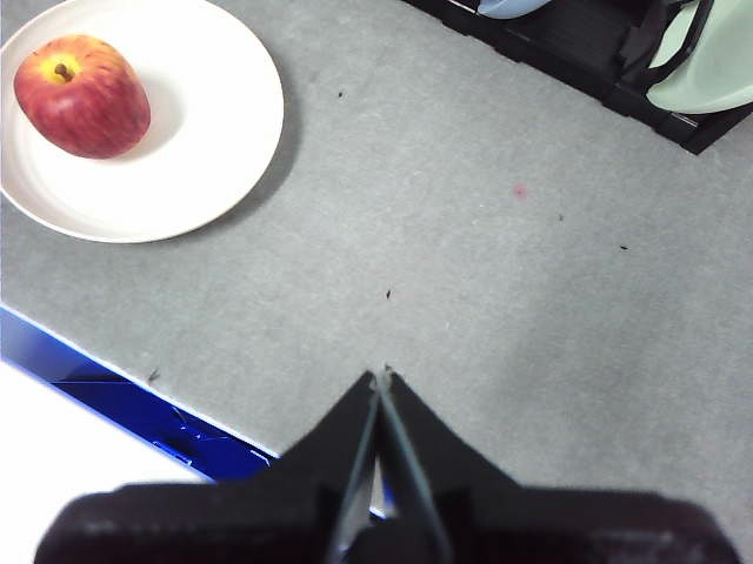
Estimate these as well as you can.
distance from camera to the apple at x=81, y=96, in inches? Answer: 12.1 in
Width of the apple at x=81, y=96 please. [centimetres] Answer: 6.7 cm
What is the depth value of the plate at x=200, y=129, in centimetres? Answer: 39.1 cm
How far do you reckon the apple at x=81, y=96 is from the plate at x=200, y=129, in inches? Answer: 3.7 in
